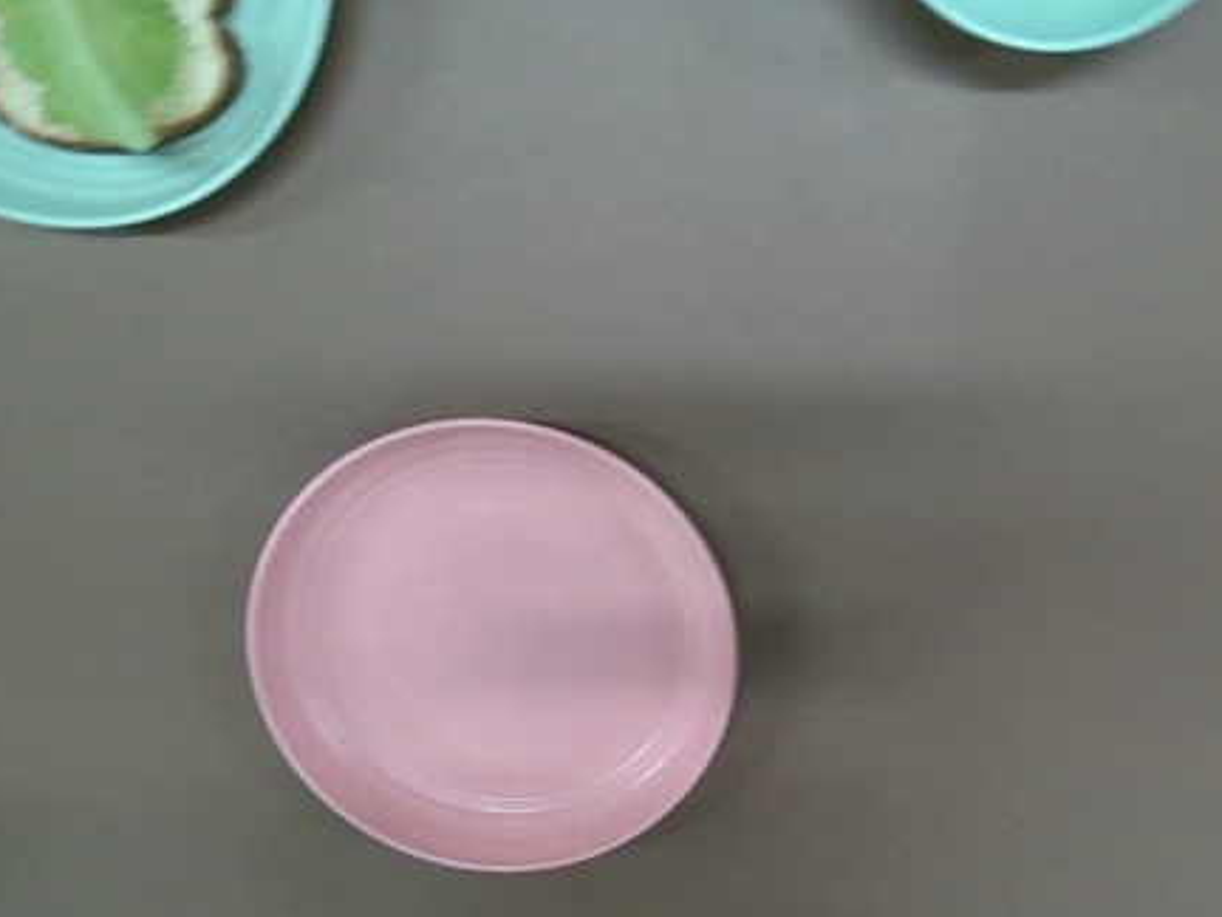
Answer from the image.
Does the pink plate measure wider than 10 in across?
no

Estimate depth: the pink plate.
18.4 in

